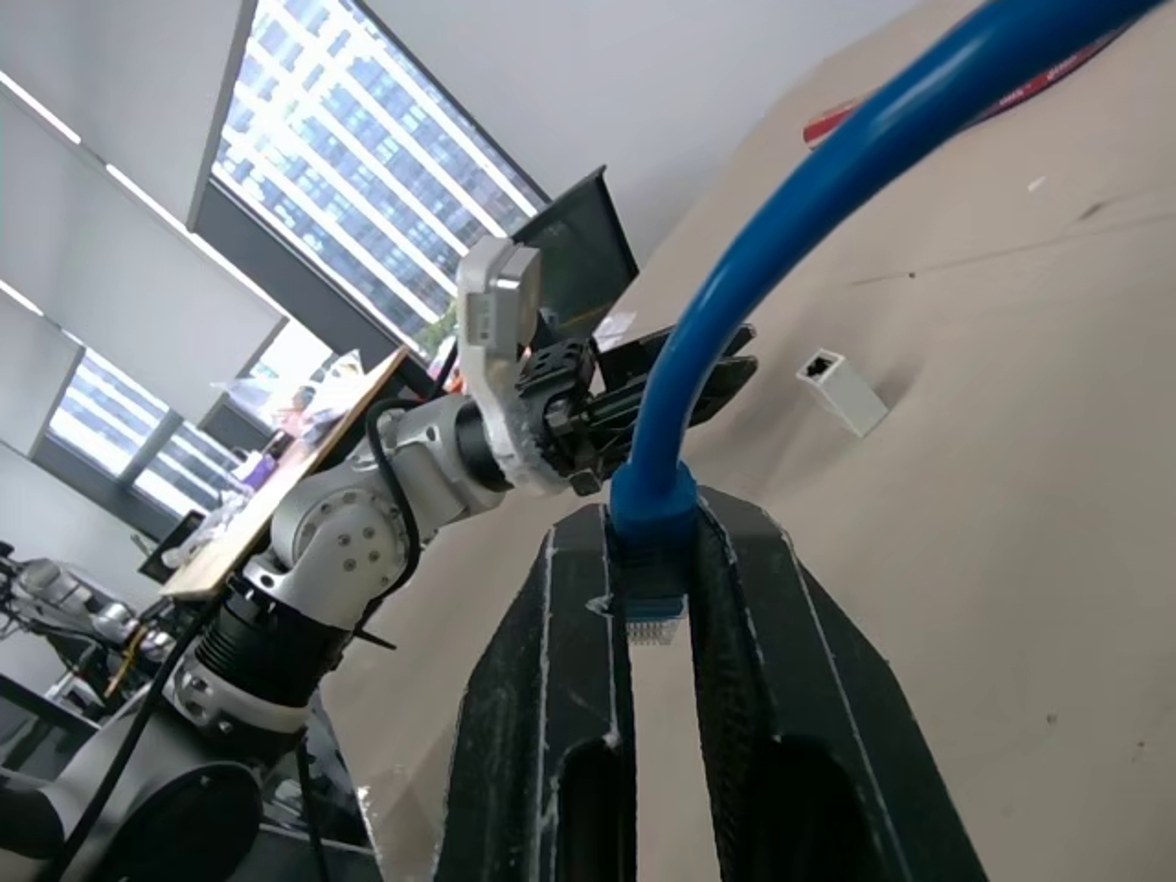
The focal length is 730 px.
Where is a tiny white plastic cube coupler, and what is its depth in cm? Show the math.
Pixel: (848, 395)
Edges: (811, 356), (873, 427)
Size in the image = sqrt((873 - 811)**2 + (427 - 356)**2) = 94 px
Physical size ~ 3.9 cm
Distance = focal length * physical size / size in the image = 730 * 3.9 / 94 = 30.3 cm
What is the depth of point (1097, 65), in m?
0.359
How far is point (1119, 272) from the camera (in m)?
0.255
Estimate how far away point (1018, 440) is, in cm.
23.8
